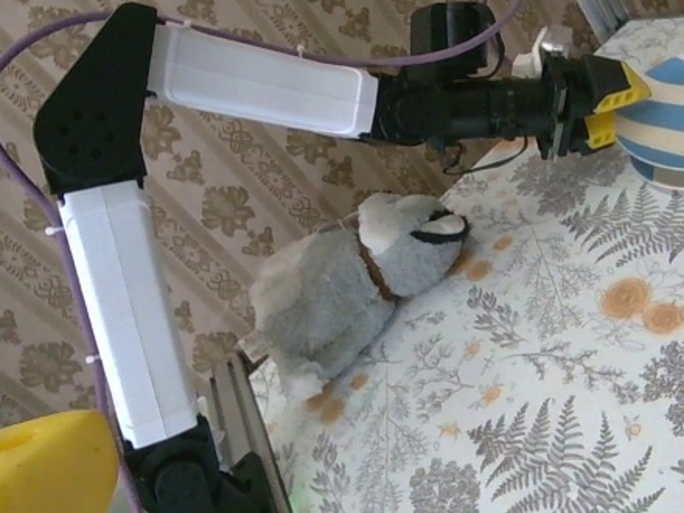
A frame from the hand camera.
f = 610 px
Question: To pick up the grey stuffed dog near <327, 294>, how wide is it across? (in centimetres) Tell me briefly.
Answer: The grey stuffed dog near <327, 294> is approximately 12.0 cm in width.

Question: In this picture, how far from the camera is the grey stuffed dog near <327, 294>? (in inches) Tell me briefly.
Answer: The range from the camera to the grey stuffed dog near <327, 294> is 23.6 in.

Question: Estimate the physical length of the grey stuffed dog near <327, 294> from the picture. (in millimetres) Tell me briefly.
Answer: At its longest, the grey stuffed dog near <327, 294> measures roughly 221 mm.

